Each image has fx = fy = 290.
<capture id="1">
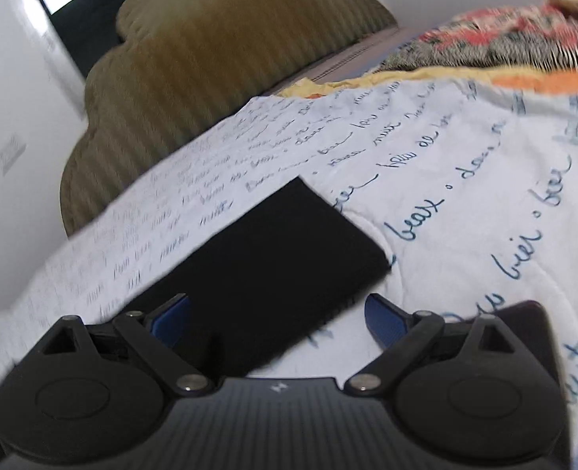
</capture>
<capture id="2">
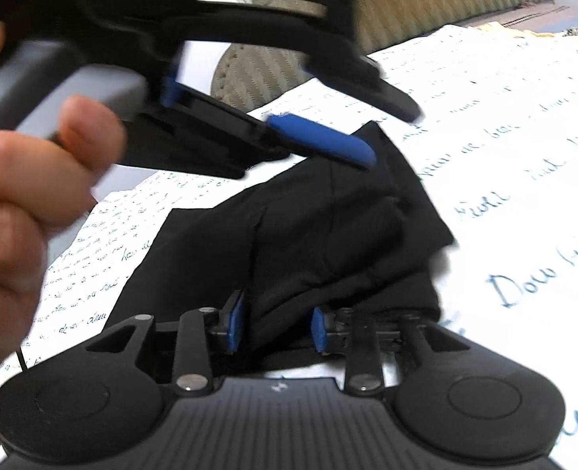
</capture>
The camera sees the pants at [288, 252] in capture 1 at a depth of 0.186 m.
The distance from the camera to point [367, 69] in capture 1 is 0.678 m.
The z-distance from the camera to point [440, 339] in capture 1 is 0.079 m.
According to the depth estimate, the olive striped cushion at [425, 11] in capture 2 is 0.895 m from the camera.
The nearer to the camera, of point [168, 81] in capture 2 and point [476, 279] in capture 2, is point [168, 81] in capture 2.
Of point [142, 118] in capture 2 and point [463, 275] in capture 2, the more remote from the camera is point [463, 275] in capture 2.
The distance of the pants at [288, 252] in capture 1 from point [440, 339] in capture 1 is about 0.119 m.
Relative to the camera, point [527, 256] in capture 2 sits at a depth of 0.120 m.
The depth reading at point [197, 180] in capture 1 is 0.482 m.
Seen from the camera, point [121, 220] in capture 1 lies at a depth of 0.583 m.
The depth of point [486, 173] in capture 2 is 0.180 m.
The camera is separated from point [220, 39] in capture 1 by 1.059 m.
